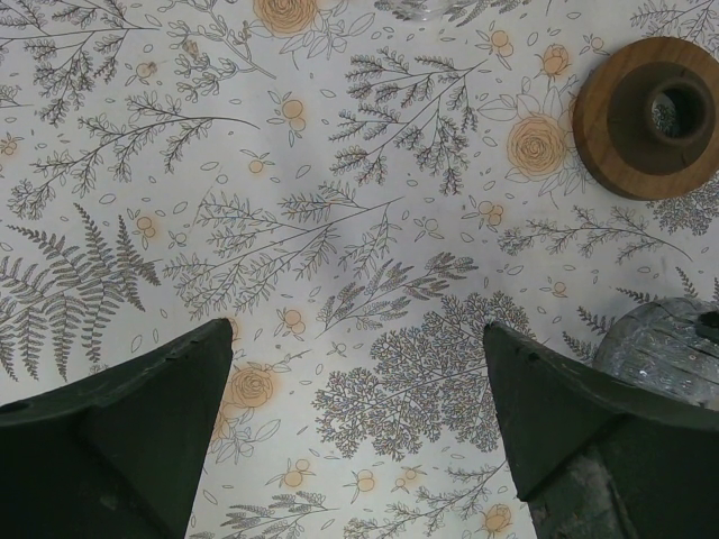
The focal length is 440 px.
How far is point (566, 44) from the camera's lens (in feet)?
0.914

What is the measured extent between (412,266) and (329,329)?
0.067 metres

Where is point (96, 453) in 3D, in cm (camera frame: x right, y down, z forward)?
(-4.5, 3.0, 7.3)

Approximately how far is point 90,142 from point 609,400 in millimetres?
303

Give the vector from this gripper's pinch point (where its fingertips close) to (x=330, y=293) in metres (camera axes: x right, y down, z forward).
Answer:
(-0.017, -0.007, 0.131)

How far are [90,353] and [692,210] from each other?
15.87 inches

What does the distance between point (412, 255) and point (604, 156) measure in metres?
0.134

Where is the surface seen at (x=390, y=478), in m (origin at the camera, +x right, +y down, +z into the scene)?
(0.019, 0.136, 0.288)

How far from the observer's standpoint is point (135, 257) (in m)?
0.273

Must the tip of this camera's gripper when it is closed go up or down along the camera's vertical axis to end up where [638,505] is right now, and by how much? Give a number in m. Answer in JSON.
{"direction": "down", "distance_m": 0.017}

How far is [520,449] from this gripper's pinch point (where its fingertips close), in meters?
0.062

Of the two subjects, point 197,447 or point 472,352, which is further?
point 472,352

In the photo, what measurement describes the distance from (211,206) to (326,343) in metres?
0.113

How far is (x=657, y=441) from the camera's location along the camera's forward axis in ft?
0.203

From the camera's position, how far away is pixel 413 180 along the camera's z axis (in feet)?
0.914

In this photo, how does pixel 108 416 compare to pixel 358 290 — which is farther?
pixel 358 290

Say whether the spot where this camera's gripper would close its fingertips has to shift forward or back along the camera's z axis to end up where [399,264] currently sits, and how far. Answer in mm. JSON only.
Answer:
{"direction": "forward", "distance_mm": 132}

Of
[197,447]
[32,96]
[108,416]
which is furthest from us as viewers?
[32,96]

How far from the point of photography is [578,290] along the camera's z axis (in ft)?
0.942

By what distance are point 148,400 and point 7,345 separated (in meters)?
0.256

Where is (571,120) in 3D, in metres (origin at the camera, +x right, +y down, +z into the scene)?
(0.136, -0.099, 0.281)

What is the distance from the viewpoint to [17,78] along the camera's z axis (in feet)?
0.868

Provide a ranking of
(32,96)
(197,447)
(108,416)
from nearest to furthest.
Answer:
(108,416)
(197,447)
(32,96)

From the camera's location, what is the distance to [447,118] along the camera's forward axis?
0.278 metres

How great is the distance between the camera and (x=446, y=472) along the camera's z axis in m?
0.290

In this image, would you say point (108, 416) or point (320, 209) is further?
point (320, 209)

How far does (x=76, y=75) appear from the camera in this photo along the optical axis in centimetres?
26.6
